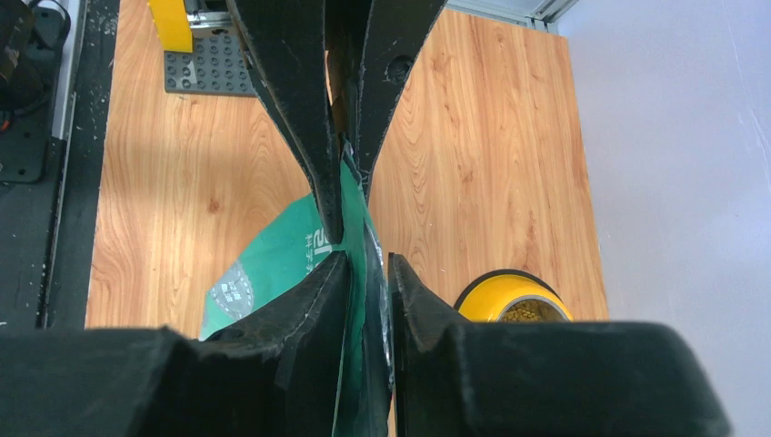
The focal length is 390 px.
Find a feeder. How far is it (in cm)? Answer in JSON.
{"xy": [495, 294], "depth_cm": 52.2}
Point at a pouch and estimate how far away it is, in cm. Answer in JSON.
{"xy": [273, 264], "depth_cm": 21.0}
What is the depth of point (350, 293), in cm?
13.3
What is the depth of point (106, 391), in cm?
3.1
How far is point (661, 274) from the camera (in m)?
0.55
